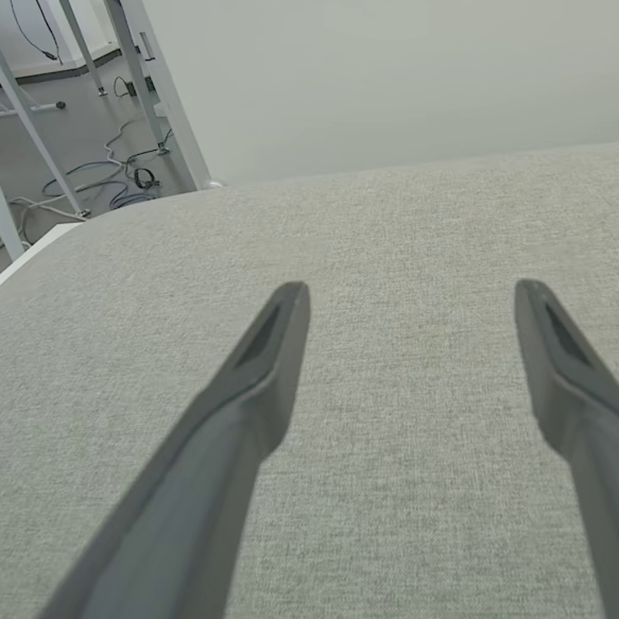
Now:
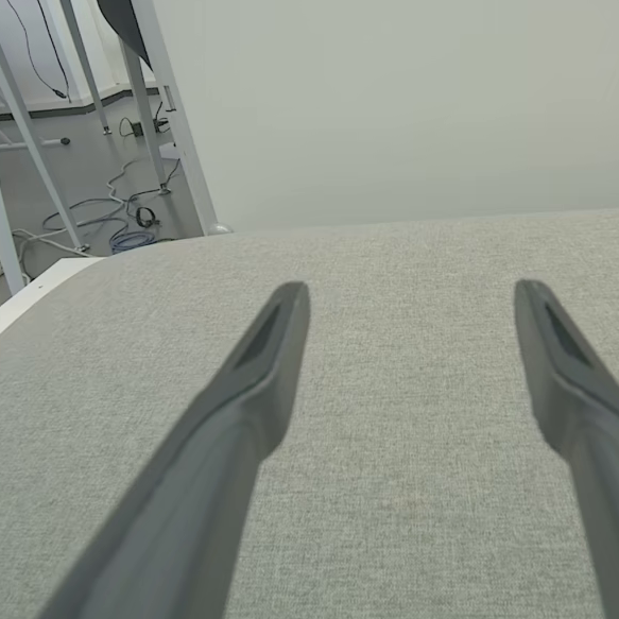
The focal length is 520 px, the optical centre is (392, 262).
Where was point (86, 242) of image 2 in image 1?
[86, 207]
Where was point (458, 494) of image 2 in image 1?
[463, 470]
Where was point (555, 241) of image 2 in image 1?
[570, 178]
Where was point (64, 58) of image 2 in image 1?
[51, 19]
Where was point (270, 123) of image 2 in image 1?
[256, 67]
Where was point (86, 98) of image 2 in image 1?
[78, 59]
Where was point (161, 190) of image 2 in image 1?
[159, 150]
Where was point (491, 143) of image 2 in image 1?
[496, 77]
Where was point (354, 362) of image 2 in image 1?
[345, 322]
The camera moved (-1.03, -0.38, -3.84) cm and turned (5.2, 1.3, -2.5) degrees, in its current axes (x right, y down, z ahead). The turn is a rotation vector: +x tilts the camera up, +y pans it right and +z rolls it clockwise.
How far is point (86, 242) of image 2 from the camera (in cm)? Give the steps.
In image 1: (86, 207)
Lens distortion: small
With the camera's turn undone = (86, 207) rotated by (-5.2, -1.3, 2.5) degrees = (74, 240)
Shift in x = 74 - 86 = -12 px
Pixels from centre = 74 - 392 = -318 px
Depth = (focal length * move right - pixels from centre * move ahead) / shift = (520 * (-1.03) - (-318) * (-3.84)) / (-12) = (-535.6 - 1221.12) / (-12) = -1756.72 / (-12) = 146.4 cm
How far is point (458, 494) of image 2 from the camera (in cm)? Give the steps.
In image 1: (463, 470)
Lens distortion: small
With the camera's turn undone = (463, 470) rotated by (-5.2, -1.3, 2.5) degrees = (443, 529)
Shift in y = 529 - 494 = 35 px
Pixels from centre = 529 - 262 = 267 px
Depth = (focal length * move down - pixels from centre * move ahead) / shift = (520 * (-0.38) - 267 * (-3.84)) / 35 = (-197.6 - (-1025.28)) / 35 = 827.68 / 35 = 23.6 cm
